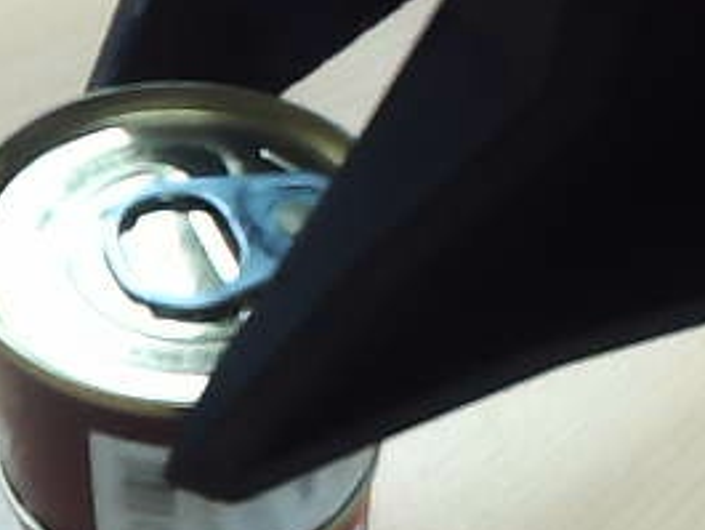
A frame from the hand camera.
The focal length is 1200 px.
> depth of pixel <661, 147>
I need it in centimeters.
11.4 centimeters from the camera.
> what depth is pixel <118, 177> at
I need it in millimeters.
Maybe 146 millimeters.
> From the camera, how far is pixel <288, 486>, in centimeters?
14.3 centimeters from the camera.
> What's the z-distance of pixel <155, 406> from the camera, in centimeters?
Looks like 12.7 centimeters.
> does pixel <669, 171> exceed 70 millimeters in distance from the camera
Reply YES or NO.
YES
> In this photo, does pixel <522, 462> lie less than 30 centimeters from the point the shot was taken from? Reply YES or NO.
YES
